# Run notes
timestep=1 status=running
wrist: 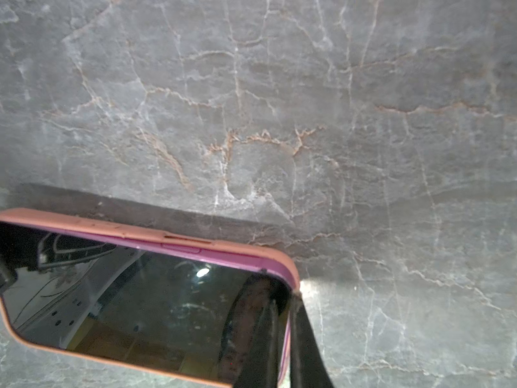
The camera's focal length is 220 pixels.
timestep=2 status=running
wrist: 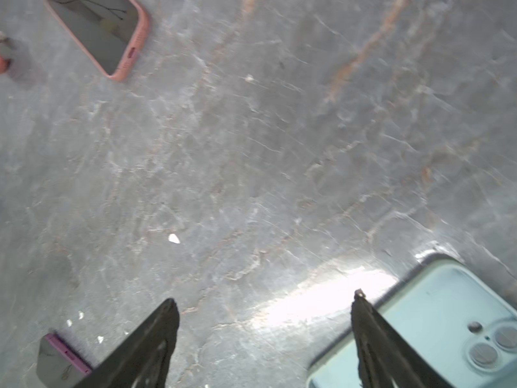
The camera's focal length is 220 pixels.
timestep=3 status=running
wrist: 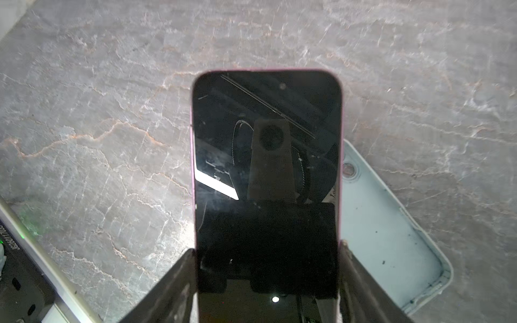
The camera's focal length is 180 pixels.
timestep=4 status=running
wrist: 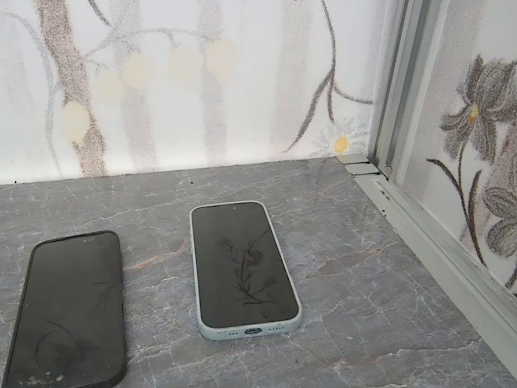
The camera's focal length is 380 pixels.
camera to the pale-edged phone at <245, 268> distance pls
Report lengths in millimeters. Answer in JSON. {"value_mm": 301}
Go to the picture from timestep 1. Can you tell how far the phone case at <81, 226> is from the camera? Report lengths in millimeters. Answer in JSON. {"value_mm": 112}
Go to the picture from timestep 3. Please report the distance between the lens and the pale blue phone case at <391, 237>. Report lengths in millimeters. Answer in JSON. {"value_mm": 174}
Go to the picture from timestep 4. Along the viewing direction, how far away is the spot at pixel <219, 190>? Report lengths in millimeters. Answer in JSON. {"value_mm": 424}
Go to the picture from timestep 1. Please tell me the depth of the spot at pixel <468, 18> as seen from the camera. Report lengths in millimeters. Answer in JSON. {"value_mm": 68}
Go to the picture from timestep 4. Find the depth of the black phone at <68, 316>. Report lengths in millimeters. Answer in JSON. {"value_mm": 252}
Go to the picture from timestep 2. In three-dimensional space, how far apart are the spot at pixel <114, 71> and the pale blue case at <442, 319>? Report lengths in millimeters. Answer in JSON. {"value_mm": 348}
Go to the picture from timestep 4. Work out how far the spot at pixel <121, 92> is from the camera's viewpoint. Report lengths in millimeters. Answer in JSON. {"value_mm": 458}
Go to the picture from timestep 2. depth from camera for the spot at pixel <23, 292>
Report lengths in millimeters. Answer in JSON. {"value_mm": 342}
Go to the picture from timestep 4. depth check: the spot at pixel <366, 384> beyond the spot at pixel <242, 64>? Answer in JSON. {"value": false}
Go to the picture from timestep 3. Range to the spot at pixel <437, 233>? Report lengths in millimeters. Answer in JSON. {"value_mm": 170}
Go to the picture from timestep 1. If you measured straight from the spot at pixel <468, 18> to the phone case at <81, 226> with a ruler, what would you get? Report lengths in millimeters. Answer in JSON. {"value_mm": 177}
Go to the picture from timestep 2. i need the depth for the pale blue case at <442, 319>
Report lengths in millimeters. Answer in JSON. {"value_mm": 146}
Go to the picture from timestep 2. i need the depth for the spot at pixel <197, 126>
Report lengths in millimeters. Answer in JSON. {"value_mm": 208}
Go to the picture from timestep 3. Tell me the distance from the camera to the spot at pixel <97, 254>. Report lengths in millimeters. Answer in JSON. {"value_mm": 210}
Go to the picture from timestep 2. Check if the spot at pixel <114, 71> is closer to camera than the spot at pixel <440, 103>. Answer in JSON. {"value": false}
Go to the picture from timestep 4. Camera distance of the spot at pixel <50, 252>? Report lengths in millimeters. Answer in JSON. {"value_mm": 309}
